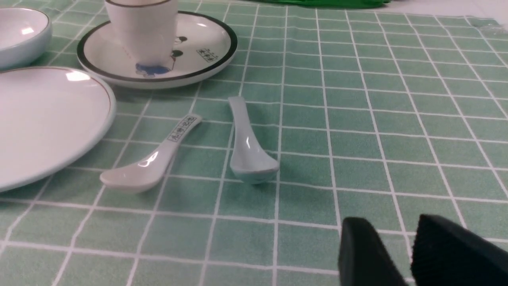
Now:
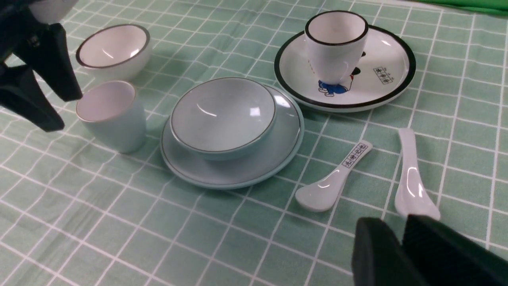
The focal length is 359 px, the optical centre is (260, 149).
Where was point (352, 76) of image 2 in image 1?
[174, 57]
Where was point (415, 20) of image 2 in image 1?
[234, 12]
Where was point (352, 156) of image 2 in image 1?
[179, 129]
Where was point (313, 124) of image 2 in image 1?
[131, 106]
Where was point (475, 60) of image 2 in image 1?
[293, 39]
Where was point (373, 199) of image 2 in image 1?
[208, 170]
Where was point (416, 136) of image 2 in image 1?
[247, 104]
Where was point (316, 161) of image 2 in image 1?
[137, 143]
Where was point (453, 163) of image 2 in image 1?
[288, 123]
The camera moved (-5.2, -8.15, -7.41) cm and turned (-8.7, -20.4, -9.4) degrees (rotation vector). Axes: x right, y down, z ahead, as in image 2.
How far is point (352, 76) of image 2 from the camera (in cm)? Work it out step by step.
Match in image 1: (174, 57)
Lens distortion: small
Without the rotation = (174, 57) rotated by (8.7, 20.4, 9.4) degrees = (324, -5)
Parallax in y = -5 - 76 = -81 px
Pixels from centre = -5 - 149 = -154 px
Depth = (focal length * move down - pixels from centre * move ahead) / parallax = (359 * (-8.15) - (-154) * (-7.41)) / (-81) = (-2925.85 - 1141.14) / (-81) = -4066.99 / (-81) = 50.2 cm
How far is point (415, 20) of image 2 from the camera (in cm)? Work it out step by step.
Match in image 1: (234, 12)
Lens distortion: small
Without the rotation = (234, 12) rotated by (8.7, 20.4, 9.4) degrees = (399, -56)
Parallax in y = -56 - 20 = -76 px
Pixels from centre = -56 - 149 = -205 px
Depth = (focal length * move down - pixels from centre * move ahead) / parallax = (359 * (-8.15) - (-205) * (-7.41)) / (-76) = (-2925.85 - 1519.05) / (-76) = -4444.9 / (-76) = 58.5 cm
